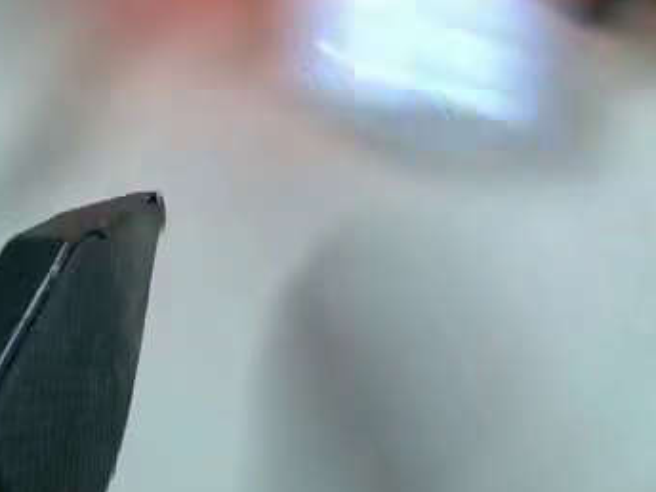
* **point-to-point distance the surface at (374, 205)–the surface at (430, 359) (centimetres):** 3
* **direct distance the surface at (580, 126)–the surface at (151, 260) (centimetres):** 8
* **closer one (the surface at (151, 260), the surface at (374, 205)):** surface at (151, 260)
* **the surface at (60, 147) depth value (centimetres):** 16
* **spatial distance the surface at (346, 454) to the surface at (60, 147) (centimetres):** 9
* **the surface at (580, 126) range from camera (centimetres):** 13
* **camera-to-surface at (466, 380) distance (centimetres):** 12
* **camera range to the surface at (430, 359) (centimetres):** 12
